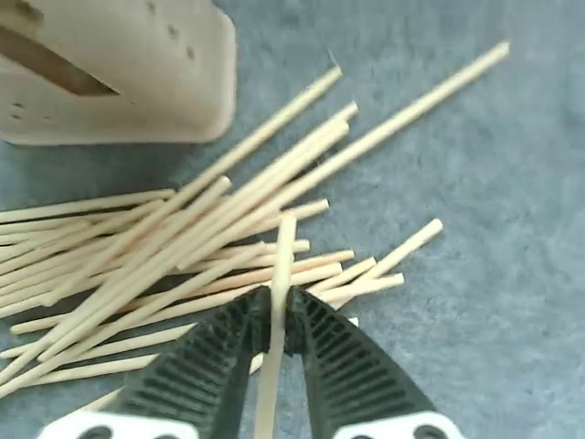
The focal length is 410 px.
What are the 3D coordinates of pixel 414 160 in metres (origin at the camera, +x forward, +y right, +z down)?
(0.202, 0.055, -0.029)

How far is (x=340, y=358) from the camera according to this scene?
9.7 centimetres

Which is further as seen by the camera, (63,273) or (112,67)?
(63,273)

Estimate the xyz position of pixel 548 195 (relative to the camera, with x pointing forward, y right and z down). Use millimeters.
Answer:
(191, 114, -11)

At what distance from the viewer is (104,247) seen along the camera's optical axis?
0.214 m

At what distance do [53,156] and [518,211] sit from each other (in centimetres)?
24.7

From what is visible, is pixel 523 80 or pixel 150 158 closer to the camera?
pixel 523 80

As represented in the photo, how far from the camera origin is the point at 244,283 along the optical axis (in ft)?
0.676

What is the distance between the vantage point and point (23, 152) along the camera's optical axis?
0.777 ft

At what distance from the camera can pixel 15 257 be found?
0.225 m

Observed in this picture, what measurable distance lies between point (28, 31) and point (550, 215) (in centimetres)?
21.3

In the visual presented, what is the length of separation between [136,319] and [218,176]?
0.083 metres

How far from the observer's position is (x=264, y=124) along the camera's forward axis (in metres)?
0.215

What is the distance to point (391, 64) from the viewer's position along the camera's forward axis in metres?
0.208

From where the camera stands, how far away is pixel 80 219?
22.1cm

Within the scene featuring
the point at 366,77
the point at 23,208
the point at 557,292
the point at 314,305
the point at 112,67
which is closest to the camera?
the point at 314,305

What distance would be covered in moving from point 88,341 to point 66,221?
65 mm

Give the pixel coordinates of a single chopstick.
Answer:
(285, 248)
